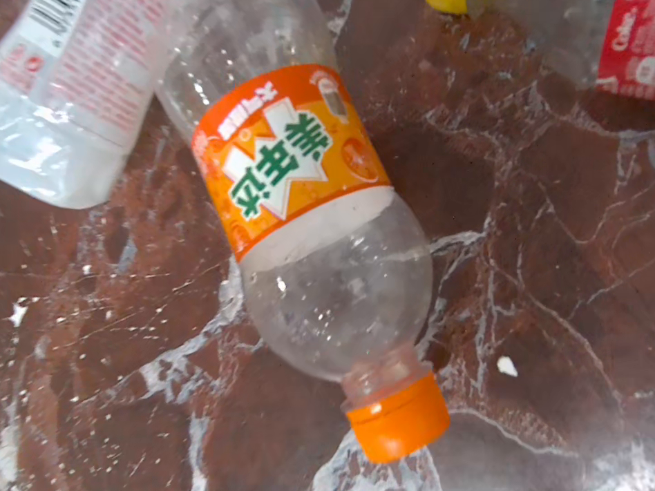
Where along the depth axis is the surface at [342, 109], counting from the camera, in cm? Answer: Roughly 14.7 cm from the viewpoint.
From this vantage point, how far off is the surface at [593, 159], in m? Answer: That's 0.160 m.
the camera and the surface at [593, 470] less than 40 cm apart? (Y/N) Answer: Y
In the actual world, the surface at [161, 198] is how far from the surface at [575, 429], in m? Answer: Approximately 0.193 m.
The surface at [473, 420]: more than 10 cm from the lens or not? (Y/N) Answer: Y
